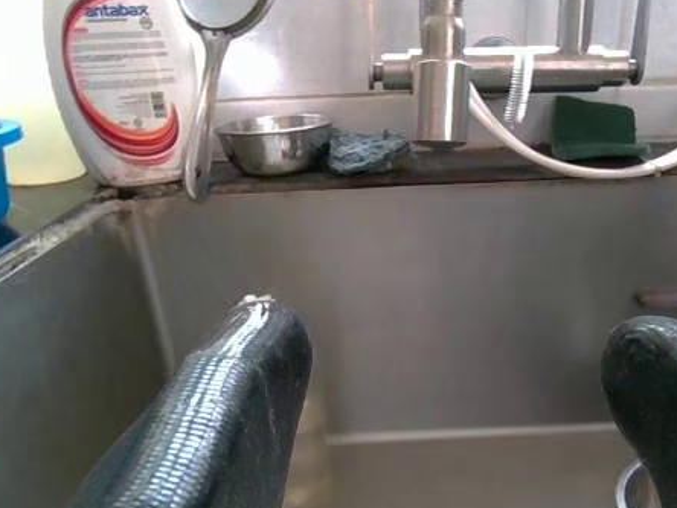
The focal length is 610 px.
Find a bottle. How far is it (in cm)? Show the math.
Position in the image: (121, 51)
Endpoints: (49, 67), (192, 47)
Size in pixels = sqrt((192 - 49)^2 + (67 - 47)^2) = 144 px
Real size: about 9.2 cm
Distance from the camera = focal length * real size / size in pixels = 610 * 9.2 / 144 = 39.0 cm
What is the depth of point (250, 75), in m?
0.455
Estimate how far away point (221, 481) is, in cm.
6.1
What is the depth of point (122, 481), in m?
0.057
